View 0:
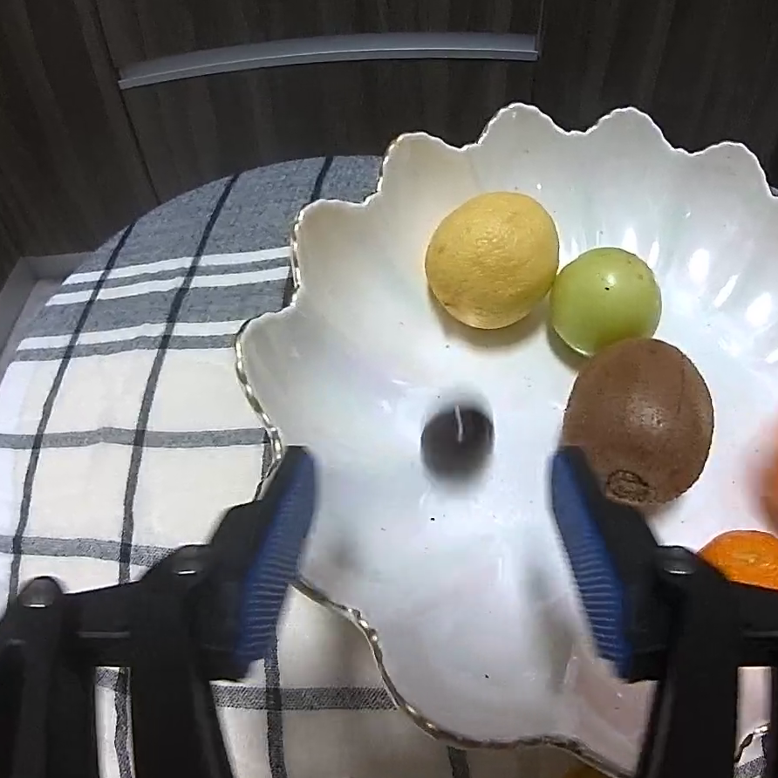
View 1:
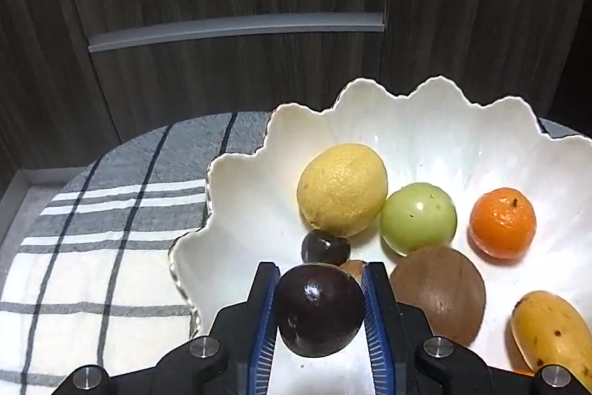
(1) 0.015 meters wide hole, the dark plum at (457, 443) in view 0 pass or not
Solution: no
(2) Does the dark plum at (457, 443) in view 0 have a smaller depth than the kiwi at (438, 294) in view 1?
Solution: no
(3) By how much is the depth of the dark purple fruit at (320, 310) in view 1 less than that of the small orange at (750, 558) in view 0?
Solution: 0.037 meters
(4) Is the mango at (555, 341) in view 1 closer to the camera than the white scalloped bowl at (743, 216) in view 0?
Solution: yes
